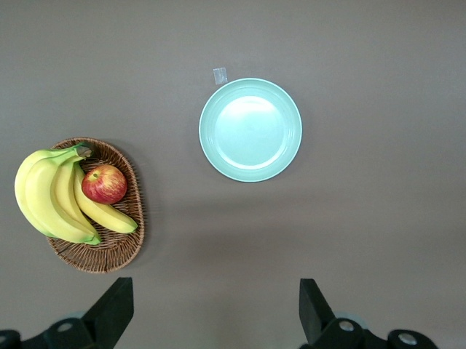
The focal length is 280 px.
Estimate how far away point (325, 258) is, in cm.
60.4
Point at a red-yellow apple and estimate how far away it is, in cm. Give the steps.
Pixel: (104, 185)
Edge pixels: (86, 174), (125, 194)
Size in pixels = √((125 - 86)² + (194 - 174)²) = 44 px
Physical size ≈ 7.9 cm
Distance = focal length · physical size / size in pixels = 280 · 7.9 / 44 = 50.3 cm
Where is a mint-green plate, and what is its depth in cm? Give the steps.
Pixel: (250, 123)
Edge pixels: (250, 78), (250, 181)
Size in pixels = 181 - 78 = 103 px
Physical size ≈ 19.9 cm
Distance = focal length · physical size / size in pixels = 280 · 19.9 / 103 = 54.1 cm
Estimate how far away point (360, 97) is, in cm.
55.5
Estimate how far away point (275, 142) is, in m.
0.564
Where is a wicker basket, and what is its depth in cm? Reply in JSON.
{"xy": [105, 257], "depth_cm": 59.8}
